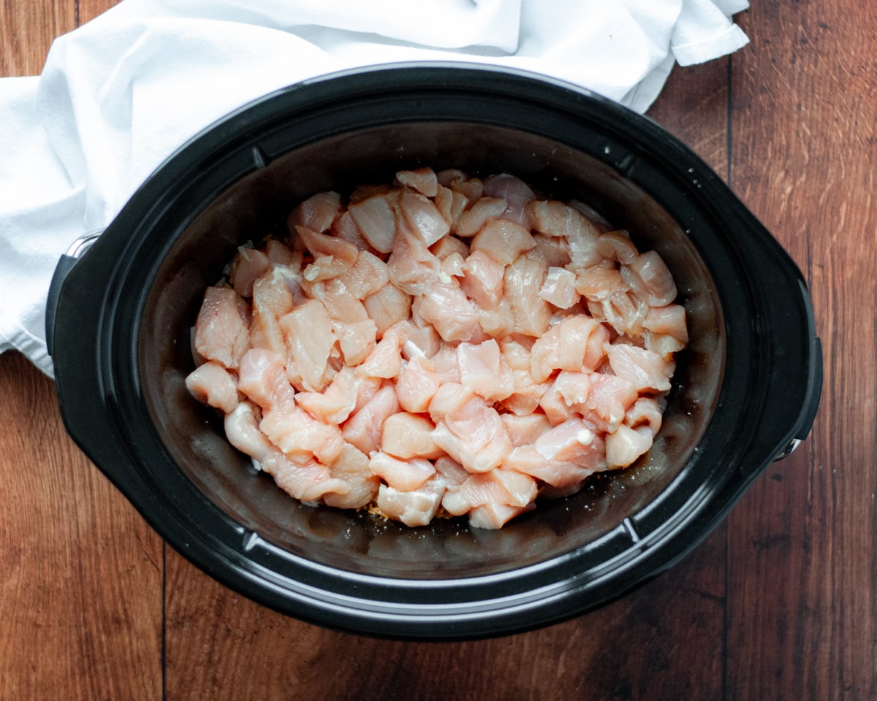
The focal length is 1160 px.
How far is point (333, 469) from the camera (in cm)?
65.4
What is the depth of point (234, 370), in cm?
65.5
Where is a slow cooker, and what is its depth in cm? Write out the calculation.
Pixel: (441, 557)
Endpoints: (52, 347), (820, 358)
Size in pixels = √((820 − 52)² + (358 − 347)²) = 768 px
Actual size ≈ 39.5 cm
Distance = focal length × actual size / size in pixels = 1160 × 39.5 / 768 = 59.7 cm
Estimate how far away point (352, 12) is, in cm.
67.0
